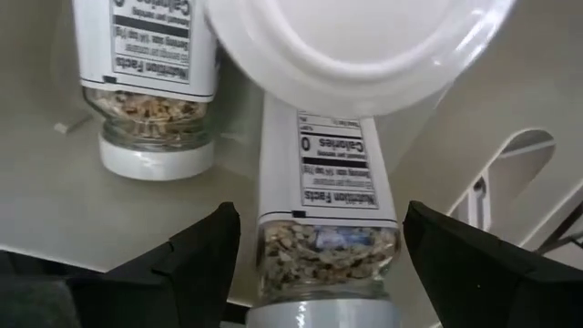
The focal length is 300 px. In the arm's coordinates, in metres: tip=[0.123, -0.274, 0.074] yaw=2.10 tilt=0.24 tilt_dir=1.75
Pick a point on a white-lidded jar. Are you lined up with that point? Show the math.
White-lidded jar: at (329, 200)
Spot straight below the gripper: (321, 218)
Gap right in the picture ≈ -0.005 m (measured in the arm's xy plane; from this camera angle, the point appears right of the landing spot)
Gap up in the picture ≈ 0.020 m
Picture right, in the arm's axes = (cos(yaw), sin(yaw)) = (cos(2.10), sin(2.10)) = (-0.505, 0.863)
Picture up, in the arm's axes = (-sin(yaw), cos(yaw)) = (-0.863, -0.505)
Move = gap right * picture right + gap up * picture up = -0.005 * (-0.505, 0.863) + 0.020 * (-0.863, -0.505) = (-0.015, -0.014) m
Goal = tip + move = (0.123, -0.274) + (-0.015, -0.014) = (0.108, -0.288) m
Length of the move = sqrt((-0.015)^2 + (-0.014)^2) = 0.021 m
Lined up (within 0.02 m)? 0.021 >= 0.02, so no
